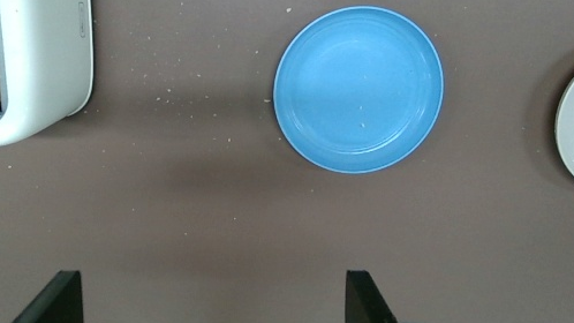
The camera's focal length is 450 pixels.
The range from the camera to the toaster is 37.4 cm.
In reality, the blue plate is 19.9 cm wide.
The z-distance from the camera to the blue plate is 53.7 cm.
